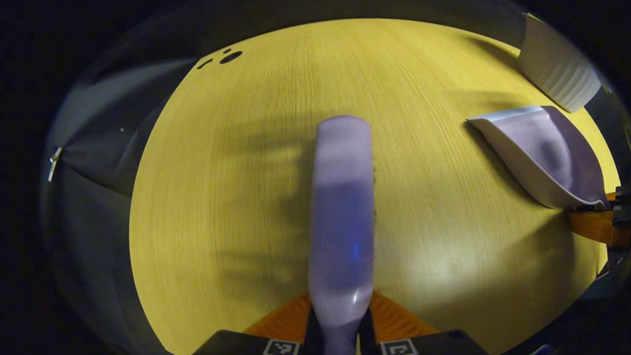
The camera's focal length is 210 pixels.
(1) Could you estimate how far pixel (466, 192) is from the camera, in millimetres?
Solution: Its depth is about 150 mm.
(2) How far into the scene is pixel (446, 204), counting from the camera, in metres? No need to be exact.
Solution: Depth: 0.15 m.
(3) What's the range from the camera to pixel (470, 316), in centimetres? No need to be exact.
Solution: Pixel (470, 316) sits about 10 cm away.
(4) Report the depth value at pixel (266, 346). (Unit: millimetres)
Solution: It's roughly 55 mm from the lens.
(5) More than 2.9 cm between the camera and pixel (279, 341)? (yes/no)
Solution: Yes.
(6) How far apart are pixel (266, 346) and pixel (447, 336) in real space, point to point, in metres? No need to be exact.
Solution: Estimated: 0.08 m.
